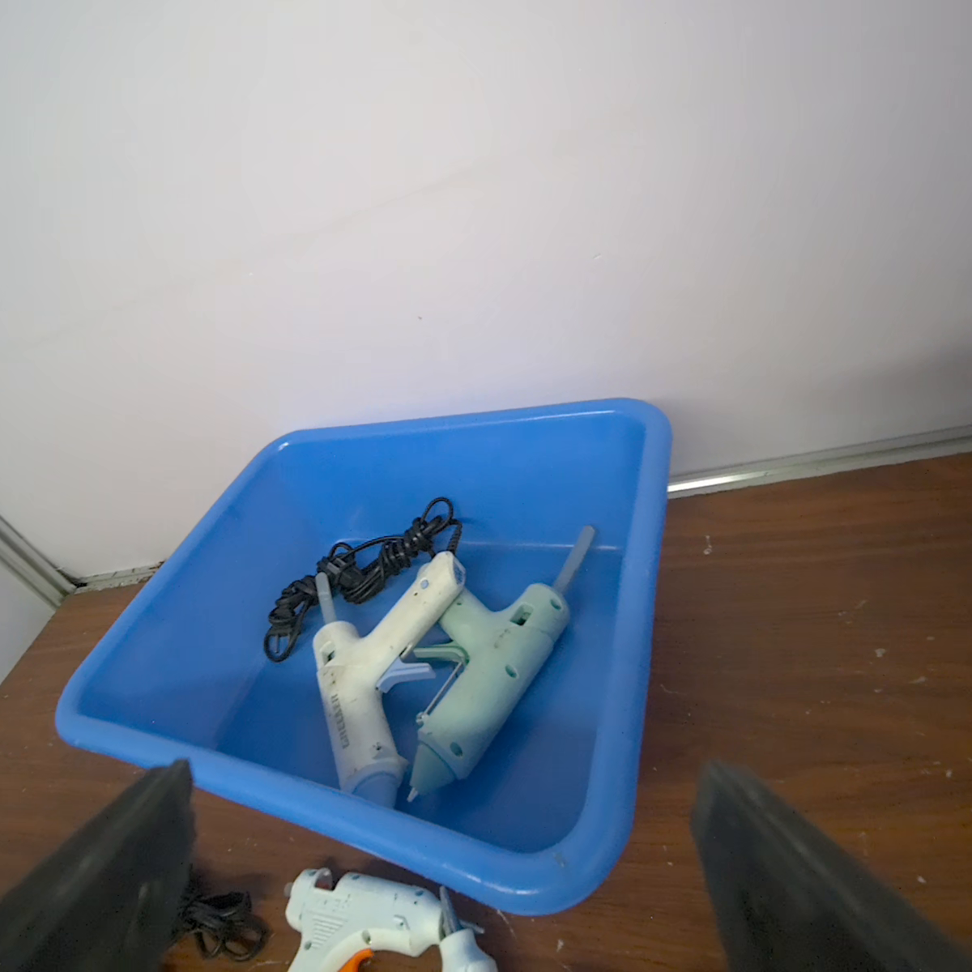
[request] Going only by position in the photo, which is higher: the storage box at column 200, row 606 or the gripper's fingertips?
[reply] the storage box at column 200, row 606
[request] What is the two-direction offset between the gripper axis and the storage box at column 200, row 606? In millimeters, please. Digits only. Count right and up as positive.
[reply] (-205, -218)
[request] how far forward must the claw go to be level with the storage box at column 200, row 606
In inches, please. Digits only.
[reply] 13.0
